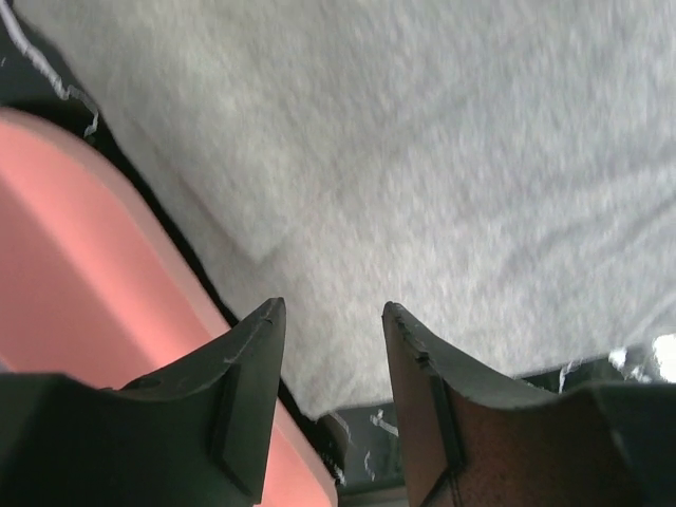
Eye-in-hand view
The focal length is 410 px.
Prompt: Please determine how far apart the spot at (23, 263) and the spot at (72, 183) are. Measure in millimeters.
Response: 72

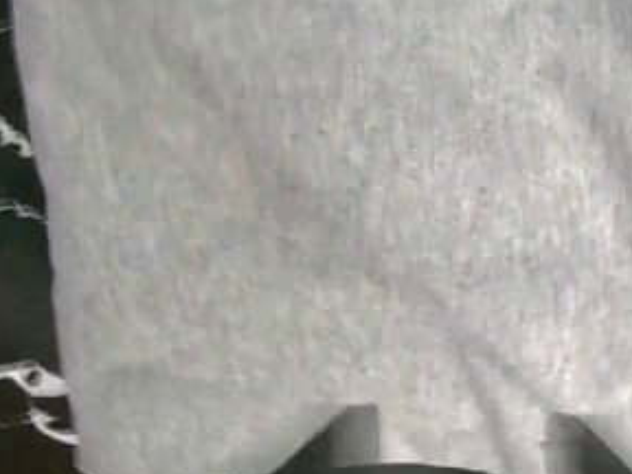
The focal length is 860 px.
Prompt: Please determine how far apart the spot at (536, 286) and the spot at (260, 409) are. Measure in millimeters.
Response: 93

